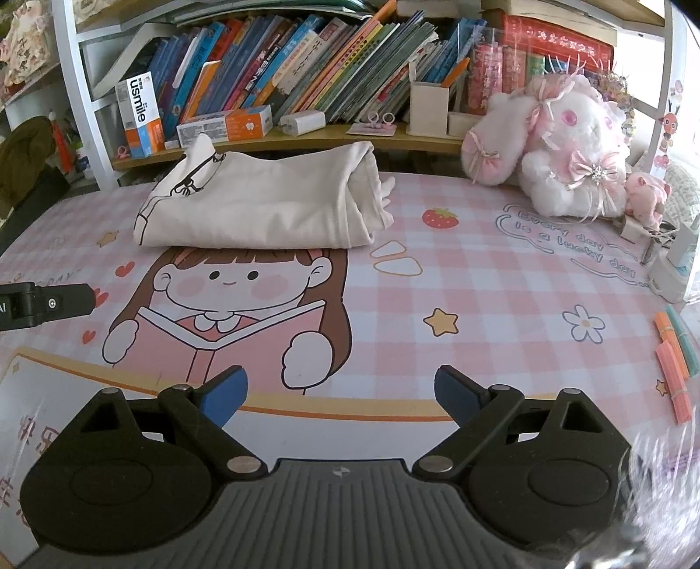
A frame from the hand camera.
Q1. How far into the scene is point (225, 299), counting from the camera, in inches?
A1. 9.9 in

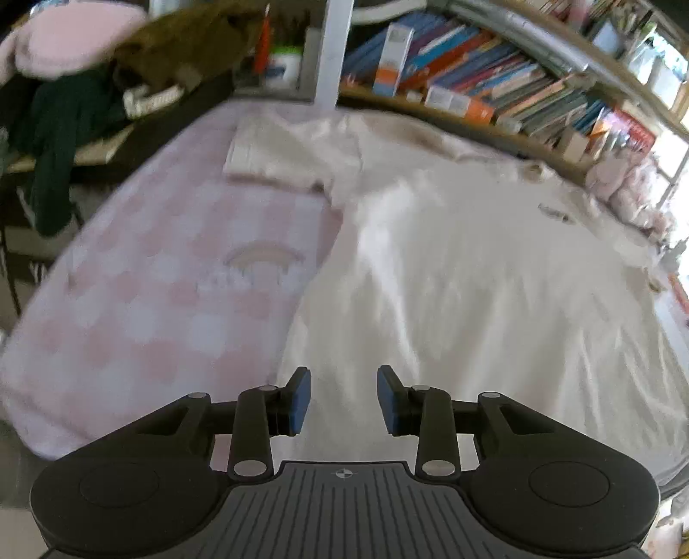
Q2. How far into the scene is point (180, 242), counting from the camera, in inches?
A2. 9.3 in

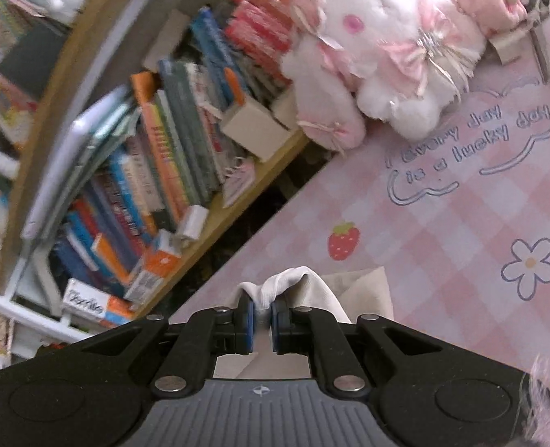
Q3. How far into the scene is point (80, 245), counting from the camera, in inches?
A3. 18.6 in

